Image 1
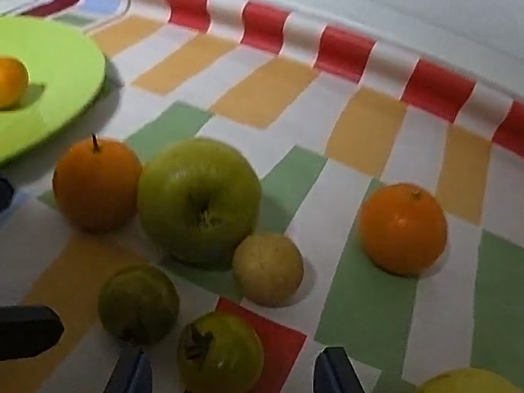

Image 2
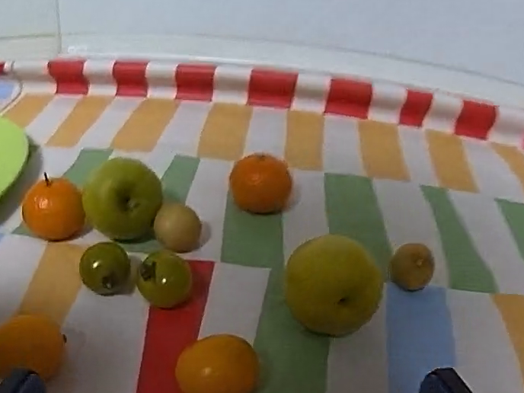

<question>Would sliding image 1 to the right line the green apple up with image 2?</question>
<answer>Yes</answer>
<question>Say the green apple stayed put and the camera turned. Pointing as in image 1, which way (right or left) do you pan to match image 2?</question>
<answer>Left</answer>
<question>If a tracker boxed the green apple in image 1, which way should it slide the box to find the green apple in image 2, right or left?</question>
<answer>Right</answer>
